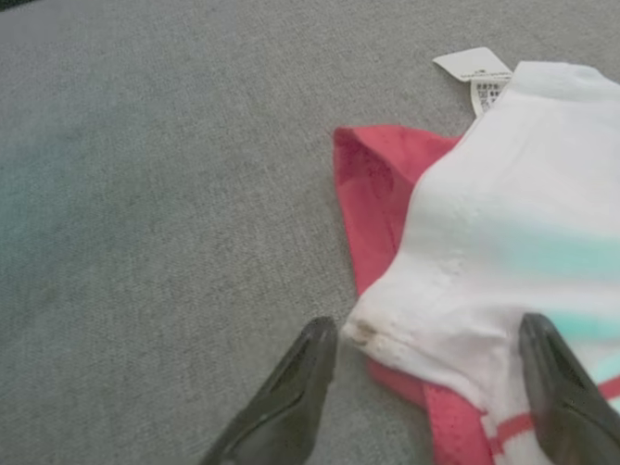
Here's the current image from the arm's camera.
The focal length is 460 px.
**Question:** Which one is closer up, point (258, 290) or point (531, 325)?
**Answer:** point (531, 325)

**Question:** Which one is closer up, point (422, 243) or point (583, 106)?
**Answer:** point (422, 243)

**Question:** Which one is closer up, point (18, 446) or point (89, 81)?
**Answer:** point (18, 446)

